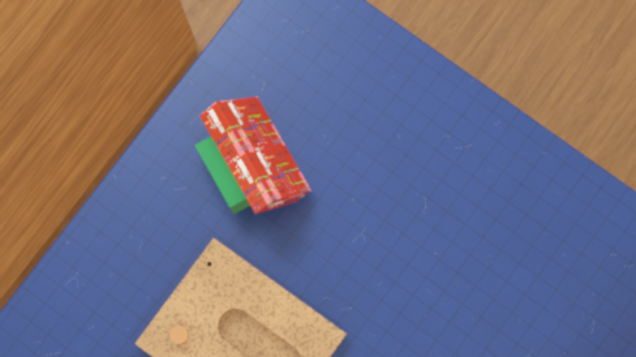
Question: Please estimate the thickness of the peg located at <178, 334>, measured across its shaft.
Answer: Approx. 2.0 cm

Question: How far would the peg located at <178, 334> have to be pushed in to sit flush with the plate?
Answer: Approx. 0.7 cm

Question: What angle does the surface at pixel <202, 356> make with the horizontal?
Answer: Approx. 0°

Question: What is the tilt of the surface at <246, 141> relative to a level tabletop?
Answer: Approx. 52°

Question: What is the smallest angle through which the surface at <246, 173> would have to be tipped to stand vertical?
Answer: Approx. 54°

